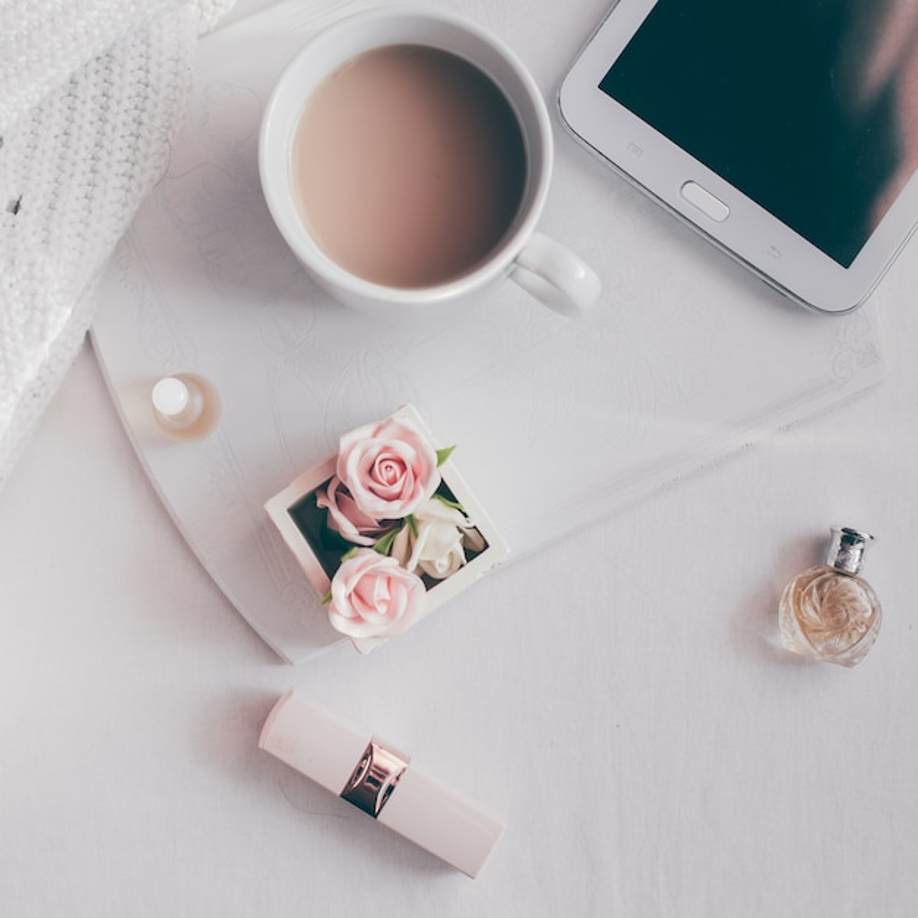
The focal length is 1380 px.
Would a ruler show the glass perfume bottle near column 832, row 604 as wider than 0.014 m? Yes.
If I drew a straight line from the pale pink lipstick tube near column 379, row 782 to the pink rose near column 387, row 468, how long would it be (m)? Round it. It's about 0.11 m.
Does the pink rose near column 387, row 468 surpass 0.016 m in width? Yes.
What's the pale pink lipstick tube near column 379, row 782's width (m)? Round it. About 0.02 m, judging by the image.
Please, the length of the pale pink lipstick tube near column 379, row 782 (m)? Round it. Looks like 0.09 m.
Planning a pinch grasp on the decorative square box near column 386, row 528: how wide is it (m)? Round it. Something like 0.06 m.
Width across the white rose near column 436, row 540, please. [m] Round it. Around 0.03 m, I'd say.
